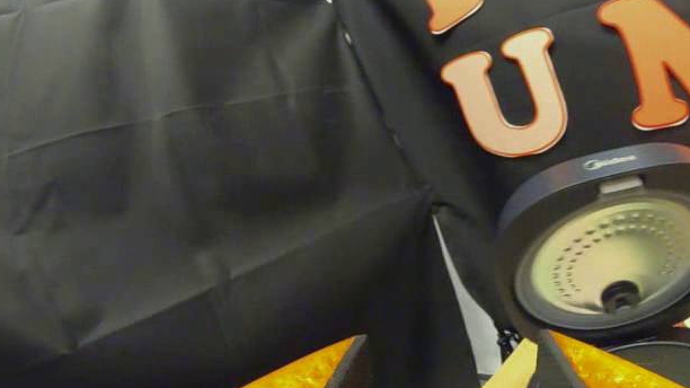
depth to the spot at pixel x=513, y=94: 0.723 metres
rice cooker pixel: x=689, y=364
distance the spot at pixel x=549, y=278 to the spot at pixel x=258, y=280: 0.562 metres
